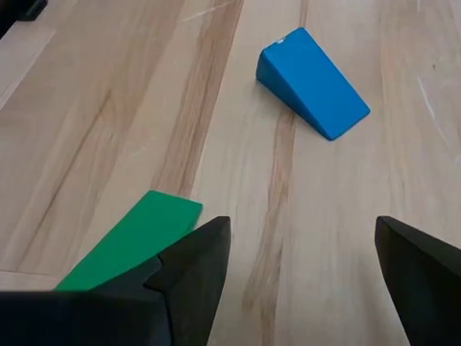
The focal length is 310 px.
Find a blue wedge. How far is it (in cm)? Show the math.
Position in the image: (310, 81)
Endpoints: (273, 43), (345, 132)
Apparent size = √((345 − 273)² + (132 − 43)²) = 114 px
Real size ≈ 5.7 cm
Distance from the camera = focal length × real size ÷ apparent size = 310 × 5.7 ÷ 114 = 15.5 cm
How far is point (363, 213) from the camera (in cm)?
13.7
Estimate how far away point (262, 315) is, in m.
0.120
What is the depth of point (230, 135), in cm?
16.5
